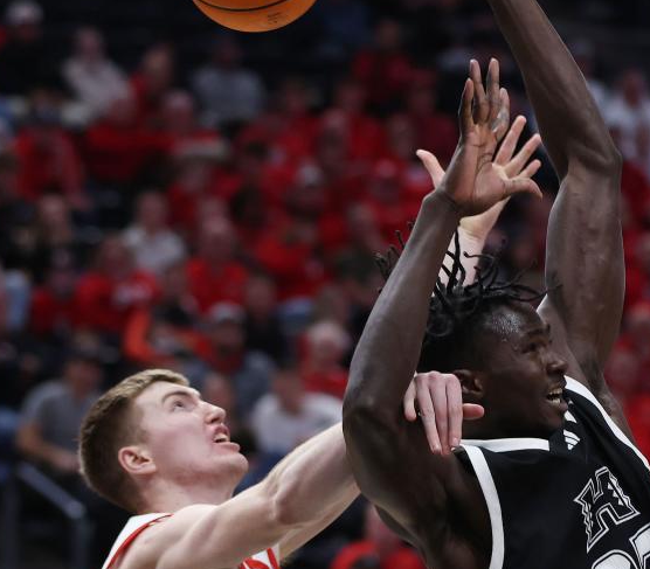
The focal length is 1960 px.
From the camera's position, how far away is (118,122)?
571 inches

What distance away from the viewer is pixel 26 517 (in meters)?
11.5

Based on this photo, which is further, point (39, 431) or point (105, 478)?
point (39, 431)

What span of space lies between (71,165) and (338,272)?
2.04 metres

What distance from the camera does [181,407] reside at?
4.86 meters

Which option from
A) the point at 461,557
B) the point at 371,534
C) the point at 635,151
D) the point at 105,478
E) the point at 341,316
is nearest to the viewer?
the point at 461,557

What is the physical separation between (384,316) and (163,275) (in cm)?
881

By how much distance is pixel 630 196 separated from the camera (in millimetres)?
16405

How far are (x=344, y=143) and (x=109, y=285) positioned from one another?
2.96m

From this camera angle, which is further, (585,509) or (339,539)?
(339,539)

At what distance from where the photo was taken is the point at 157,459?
4.80 metres

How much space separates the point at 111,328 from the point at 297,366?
3.98 ft

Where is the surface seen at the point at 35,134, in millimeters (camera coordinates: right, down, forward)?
(-2008, -1038, 13639)

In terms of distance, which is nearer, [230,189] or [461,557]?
[461,557]

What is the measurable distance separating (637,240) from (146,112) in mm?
3964

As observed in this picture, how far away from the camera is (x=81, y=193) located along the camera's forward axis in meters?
13.9

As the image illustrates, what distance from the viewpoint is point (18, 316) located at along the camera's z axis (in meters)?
12.1

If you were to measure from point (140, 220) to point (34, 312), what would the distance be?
1.27 meters

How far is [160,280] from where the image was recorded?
499 inches

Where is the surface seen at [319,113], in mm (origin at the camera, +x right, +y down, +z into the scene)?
(-43, -1411, 16240)

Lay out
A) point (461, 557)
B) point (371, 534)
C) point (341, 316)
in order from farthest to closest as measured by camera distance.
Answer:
1. point (341, 316)
2. point (371, 534)
3. point (461, 557)

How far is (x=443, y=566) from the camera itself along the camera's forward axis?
387 cm

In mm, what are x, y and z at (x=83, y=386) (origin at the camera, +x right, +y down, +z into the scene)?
(-1362, 574, 11057)
